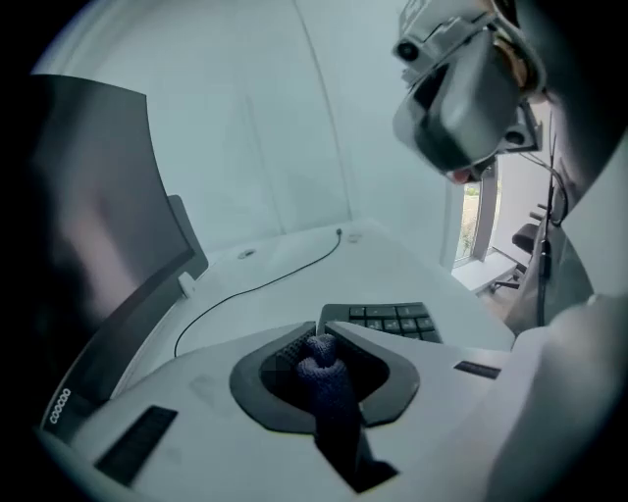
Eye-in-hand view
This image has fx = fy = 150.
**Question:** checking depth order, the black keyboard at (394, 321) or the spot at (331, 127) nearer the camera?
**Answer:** the black keyboard at (394, 321)

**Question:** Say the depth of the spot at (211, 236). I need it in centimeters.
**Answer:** roughly 59.7 centimeters

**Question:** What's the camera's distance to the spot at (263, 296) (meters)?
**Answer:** roughly 0.269 meters

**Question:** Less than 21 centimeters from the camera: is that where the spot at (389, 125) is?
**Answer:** no

